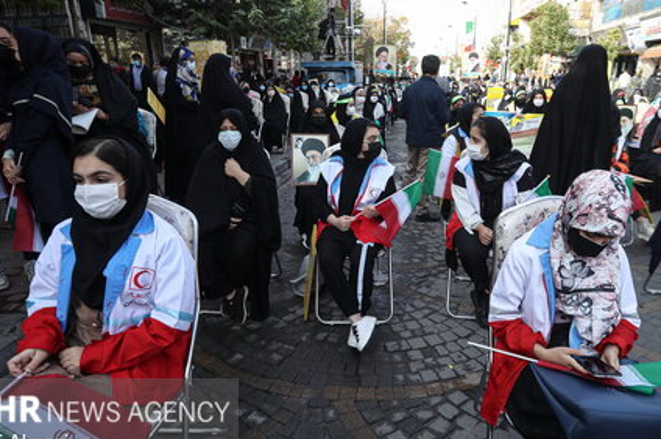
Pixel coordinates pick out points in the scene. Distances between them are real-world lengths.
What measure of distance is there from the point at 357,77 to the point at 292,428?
21162 millimetres

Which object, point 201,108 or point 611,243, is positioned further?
point 201,108

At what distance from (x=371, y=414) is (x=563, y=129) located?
2890 mm

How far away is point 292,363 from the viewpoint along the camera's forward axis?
349 centimetres

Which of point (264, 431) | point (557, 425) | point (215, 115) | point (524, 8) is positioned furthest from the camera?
point (524, 8)

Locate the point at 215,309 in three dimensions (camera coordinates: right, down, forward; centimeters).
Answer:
(-109, 88, 440)

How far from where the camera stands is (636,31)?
2012 cm

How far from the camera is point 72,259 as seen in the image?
2169mm

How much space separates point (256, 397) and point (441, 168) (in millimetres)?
2863

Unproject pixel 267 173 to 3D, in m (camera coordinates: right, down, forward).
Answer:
(-0.56, -0.42, 4.14)

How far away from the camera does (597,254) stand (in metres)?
2.00

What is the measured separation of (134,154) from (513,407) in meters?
2.15

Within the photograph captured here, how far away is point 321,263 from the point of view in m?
3.79

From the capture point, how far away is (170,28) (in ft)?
53.3

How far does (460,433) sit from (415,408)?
1.16ft

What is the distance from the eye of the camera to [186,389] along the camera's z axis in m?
2.23

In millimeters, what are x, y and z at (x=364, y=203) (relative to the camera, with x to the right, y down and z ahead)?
(318, -145, 3999)

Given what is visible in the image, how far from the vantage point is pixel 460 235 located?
3.95 metres

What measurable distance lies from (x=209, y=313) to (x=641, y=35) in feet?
80.9

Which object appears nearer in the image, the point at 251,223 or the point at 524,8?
the point at 251,223

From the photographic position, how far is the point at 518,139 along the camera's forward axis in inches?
249

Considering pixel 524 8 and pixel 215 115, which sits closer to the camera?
pixel 215 115

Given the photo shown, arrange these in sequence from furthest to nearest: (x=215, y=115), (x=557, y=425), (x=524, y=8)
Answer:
(x=524, y=8), (x=215, y=115), (x=557, y=425)
